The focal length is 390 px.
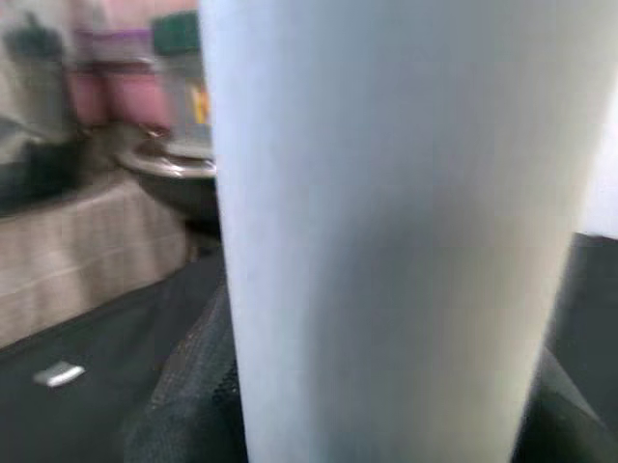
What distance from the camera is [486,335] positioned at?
0.058 m

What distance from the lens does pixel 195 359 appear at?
62 millimetres

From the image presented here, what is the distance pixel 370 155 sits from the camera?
0.049m

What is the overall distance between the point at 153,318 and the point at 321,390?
306 mm

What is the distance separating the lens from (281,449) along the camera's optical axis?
2.46 inches

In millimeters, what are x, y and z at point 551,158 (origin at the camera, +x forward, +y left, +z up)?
(50, -31, 9)

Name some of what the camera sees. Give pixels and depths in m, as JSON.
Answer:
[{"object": "leg", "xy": [386, 223], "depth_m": 0.052}]

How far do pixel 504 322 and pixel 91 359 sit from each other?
0.310m

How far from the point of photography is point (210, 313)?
0.069 metres

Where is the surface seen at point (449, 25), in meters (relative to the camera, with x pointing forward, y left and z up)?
(0.044, -0.016, 0.023)

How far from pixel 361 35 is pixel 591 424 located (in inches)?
2.63

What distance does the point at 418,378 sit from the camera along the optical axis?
60 millimetres

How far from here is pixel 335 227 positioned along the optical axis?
0.173ft

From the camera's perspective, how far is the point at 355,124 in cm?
4.8
